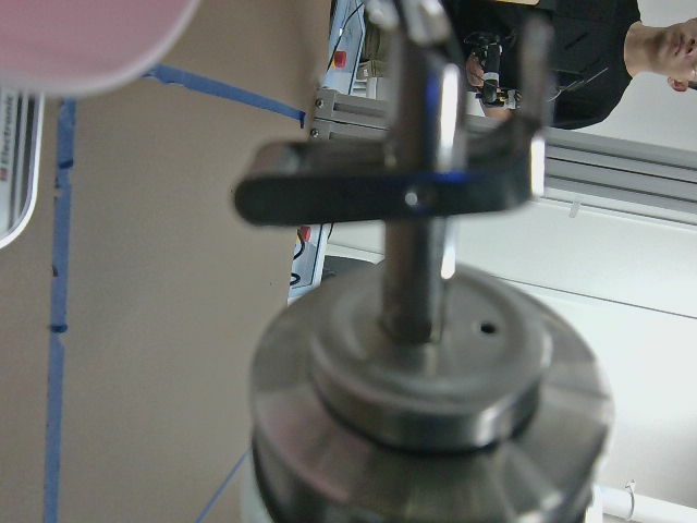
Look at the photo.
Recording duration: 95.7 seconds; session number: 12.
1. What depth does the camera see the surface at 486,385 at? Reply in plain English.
Looks like 10.5 cm.
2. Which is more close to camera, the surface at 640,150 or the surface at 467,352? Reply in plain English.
the surface at 467,352
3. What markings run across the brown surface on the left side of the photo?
Strips of blue tape form lines across the brown surface.
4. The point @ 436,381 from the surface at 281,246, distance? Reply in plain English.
Estimated: 48.2 cm.
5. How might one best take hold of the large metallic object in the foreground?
It would be advisable to grip it firmly around its wide, rounded body rather than by the thin fittings at its top.
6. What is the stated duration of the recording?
The stated duration of the recording is 95.7 seconds.
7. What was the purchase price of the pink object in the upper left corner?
The photo cannot reveal its price.
